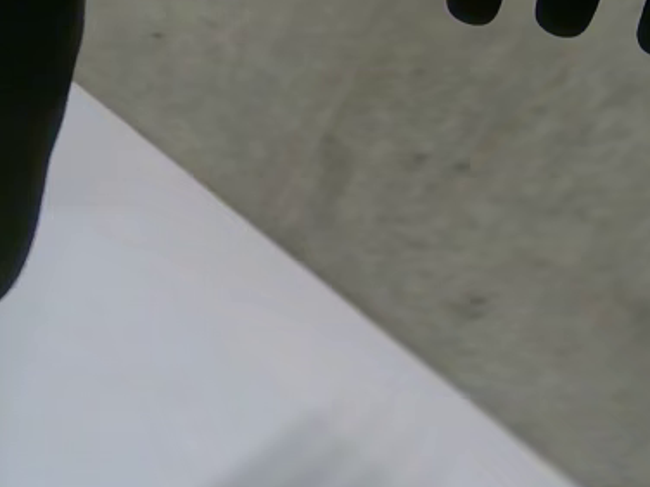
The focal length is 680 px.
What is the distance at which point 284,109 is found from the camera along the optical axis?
0.658m

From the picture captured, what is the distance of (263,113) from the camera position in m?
0.669

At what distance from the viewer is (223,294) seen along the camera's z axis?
54.6 centimetres

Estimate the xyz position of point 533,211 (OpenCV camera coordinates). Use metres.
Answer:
(0.174, -0.027, 0.562)

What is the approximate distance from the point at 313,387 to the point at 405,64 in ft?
0.950

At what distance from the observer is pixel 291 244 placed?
0.676m

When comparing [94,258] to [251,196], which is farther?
[251,196]

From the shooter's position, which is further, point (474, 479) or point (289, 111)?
point (289, 111)

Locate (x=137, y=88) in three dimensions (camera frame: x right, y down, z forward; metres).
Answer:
(-0.199, -0.165, 0.737)

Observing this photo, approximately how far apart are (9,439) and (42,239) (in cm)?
18.7

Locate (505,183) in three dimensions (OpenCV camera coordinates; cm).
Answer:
(15.2, -5.0, 56.9)

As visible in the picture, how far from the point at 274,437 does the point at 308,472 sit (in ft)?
0.102

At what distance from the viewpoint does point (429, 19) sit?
580 mm

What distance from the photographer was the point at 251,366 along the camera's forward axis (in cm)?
48.2

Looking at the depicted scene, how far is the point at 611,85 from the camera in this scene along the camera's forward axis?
52.0 centimetres

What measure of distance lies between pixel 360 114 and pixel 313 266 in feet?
0.504

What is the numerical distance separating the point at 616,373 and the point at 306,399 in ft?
0.859

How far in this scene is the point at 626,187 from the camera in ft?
1.724

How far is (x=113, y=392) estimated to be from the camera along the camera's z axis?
39.3 cm

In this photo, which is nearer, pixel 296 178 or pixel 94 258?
pixel 94 258

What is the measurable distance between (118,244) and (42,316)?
0.400 feet
